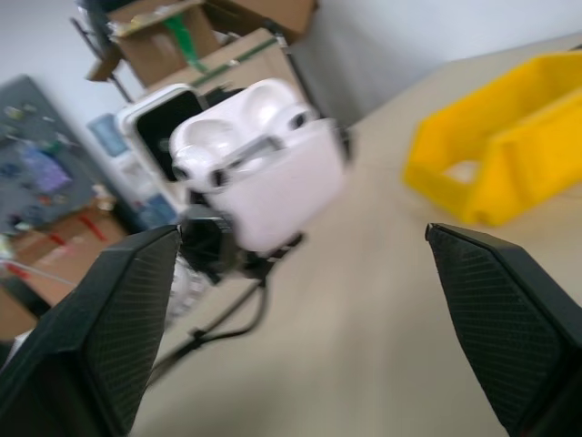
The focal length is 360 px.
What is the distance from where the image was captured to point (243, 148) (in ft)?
0.44

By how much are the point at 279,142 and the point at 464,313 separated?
0.260ft

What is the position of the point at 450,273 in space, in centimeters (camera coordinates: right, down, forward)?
(4.3, 1.4, 9.3)

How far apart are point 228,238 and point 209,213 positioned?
0.01 metres

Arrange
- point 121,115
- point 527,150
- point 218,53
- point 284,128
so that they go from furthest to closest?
point 218,53 > point 527,150 > point 121,115 > point 284,128

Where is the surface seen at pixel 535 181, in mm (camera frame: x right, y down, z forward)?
(215, -32, 305)

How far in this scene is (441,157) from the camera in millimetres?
405

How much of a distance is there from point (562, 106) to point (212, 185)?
0.30 m

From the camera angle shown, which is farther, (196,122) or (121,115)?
(121,115)

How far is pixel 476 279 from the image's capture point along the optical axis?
0.259 ft

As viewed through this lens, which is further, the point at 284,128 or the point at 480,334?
the point at 284,128

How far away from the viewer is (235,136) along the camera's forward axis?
0.14m

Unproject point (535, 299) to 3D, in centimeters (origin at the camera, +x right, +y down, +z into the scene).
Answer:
(4.4, 1.4, 6.3)

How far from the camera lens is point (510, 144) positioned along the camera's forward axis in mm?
279

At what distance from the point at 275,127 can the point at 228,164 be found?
0.85 inches

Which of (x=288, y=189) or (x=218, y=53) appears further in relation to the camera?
(x=218, y=53)

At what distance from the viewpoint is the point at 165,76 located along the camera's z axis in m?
0.95

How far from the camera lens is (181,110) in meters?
0.20

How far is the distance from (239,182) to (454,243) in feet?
0.22

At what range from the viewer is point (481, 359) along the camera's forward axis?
7.7 centimetres

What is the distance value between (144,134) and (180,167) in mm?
80

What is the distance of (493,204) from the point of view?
30.5 centimetres

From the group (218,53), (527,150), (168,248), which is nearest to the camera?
(168,248)
